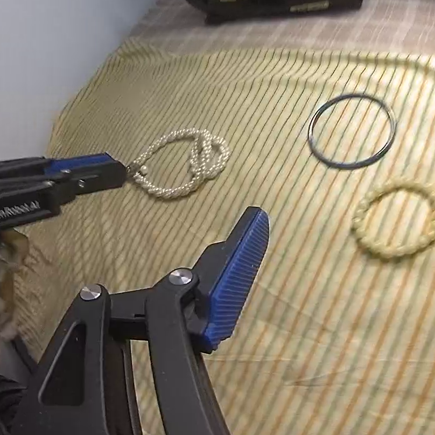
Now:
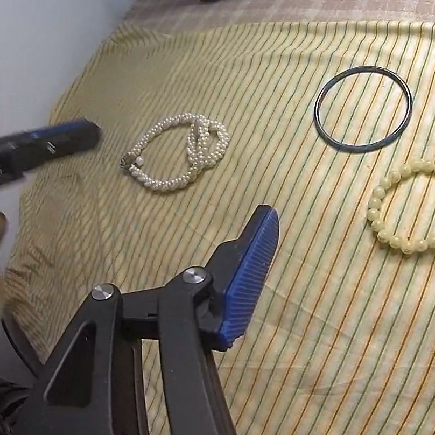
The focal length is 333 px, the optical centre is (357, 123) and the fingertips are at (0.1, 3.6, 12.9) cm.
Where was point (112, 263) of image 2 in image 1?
[112, 263]
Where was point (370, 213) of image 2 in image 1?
[355, 222]
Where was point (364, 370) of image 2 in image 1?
[345, 363]
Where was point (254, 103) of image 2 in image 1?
[253, 122]
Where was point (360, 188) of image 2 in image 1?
[347, 200]
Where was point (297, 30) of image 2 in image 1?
[295, 58]
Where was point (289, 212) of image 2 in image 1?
[282, 221]
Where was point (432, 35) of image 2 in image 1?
[416, 66]
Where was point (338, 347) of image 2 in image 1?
[323, 341]
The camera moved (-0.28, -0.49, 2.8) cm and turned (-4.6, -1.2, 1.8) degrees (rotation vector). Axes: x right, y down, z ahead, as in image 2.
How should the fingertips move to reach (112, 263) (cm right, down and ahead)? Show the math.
Same point in image 1: (112, 263)
Lens distortion: too large to triangulate
Estimated depth: about 21.8 cm
Right of the camera: about -22.0 cm
Down from the camera: about 12.5 cm
From the fingertips = (right, down, depth) - fingertips = (-22.0, 12.5, 21.8) - (0.1, 3.6, 12.9) = (-22.1, 8.9, 8.9) cm
Between the fingers? no
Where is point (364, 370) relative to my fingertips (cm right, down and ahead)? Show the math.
Same point in image 1: (345, 363)
Lens distortion: too large to triangulate
Estimated depth: about 14.8 cm
Right of the camera: about 0.4 cm
Down from the camera: about 13.8 cm
From the fingertips = (right, down, depth) - fingertips = (0.4, 13.8, 14.8) - (0.1, 3.6, 12.9) = (0.3, 10.2, 1.9) cm
Between the fingers? no
